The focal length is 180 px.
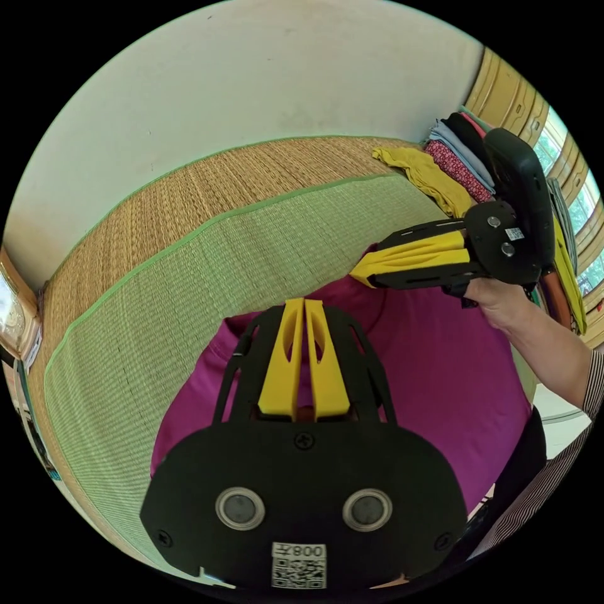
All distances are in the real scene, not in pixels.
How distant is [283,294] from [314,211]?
0.592 ft

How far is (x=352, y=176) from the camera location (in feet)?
1.209

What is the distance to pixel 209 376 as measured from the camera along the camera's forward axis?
0.589ft

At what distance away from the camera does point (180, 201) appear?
0.930ft

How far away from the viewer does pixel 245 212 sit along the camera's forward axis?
0.934ft

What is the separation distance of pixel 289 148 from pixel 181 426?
2.143ft

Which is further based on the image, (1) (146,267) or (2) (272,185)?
(2) (272,185)

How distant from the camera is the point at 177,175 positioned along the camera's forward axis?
31.0cm

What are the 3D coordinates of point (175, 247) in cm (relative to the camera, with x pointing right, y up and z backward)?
(-22.0, 10.2, -24.7)

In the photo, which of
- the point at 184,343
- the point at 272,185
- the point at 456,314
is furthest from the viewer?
the point at 272,185

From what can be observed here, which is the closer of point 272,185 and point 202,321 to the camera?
point 202,321

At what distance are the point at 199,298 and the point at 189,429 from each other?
6.87 inches

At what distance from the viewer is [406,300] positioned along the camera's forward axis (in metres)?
0.254

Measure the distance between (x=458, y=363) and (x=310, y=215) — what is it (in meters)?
0.379

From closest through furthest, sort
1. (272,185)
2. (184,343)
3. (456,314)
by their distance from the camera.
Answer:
(184,343) → (456,314) → (272,185)

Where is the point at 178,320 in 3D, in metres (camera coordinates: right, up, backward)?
(-0.177, -0.019, -0.213)

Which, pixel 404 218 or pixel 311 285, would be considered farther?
pixel 404 218

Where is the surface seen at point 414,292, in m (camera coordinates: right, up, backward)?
(0.184, 0.023, -0.260)

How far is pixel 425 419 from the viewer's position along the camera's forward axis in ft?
0.643

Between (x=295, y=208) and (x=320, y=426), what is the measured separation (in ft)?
1.101

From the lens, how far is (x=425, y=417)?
0.647ft

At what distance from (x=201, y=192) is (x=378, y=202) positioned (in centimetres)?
39.1

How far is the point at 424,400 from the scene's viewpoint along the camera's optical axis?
206 mm
